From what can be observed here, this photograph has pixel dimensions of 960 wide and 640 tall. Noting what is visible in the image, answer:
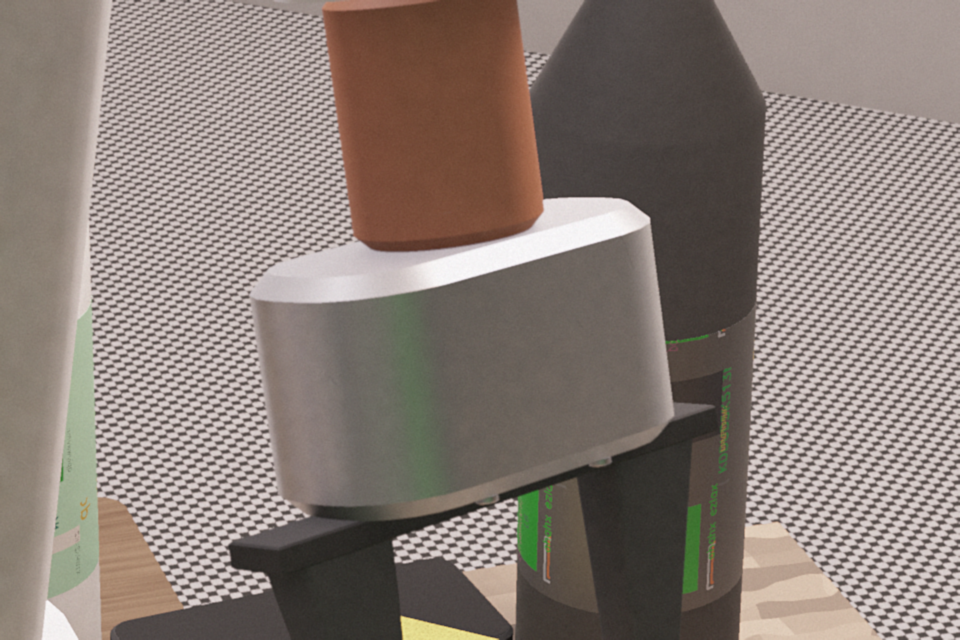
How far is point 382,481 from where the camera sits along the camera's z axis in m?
0.798

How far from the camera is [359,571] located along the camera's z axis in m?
0.807

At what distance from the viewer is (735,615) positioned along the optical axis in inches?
58.91

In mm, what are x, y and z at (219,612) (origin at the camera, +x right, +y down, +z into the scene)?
(-103, 115, 1525)

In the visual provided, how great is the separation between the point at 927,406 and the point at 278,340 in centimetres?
249.7

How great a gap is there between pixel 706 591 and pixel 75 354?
0.837 ft

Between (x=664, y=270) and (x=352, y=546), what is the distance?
610mm

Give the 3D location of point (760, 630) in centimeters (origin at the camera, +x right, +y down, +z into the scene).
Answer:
(11.1, 12.3, 153.7)

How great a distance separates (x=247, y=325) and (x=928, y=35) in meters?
0.821

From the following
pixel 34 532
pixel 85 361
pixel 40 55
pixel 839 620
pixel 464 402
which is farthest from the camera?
pixel 839 620

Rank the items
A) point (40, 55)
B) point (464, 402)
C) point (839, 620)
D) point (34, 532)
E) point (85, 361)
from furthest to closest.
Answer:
point (839, 620), point (85, 361), point (34, 532), point (40, 55), point (464, 402)

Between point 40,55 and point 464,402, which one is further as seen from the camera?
point 40,55

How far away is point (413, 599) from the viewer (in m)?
1.537

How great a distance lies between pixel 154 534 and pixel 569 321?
2.243m

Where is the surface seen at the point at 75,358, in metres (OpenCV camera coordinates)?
(-0.151, 0.014, 1.441)

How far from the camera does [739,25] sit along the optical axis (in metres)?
3.888

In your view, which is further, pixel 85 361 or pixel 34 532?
pixel 85 361

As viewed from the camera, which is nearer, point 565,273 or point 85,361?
point 565,273

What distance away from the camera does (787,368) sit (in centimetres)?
332.8

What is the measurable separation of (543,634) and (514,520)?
158.5 cm

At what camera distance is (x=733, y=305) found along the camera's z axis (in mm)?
1427

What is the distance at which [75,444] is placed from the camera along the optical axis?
1454 millimetres

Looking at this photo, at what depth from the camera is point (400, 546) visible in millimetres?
3029
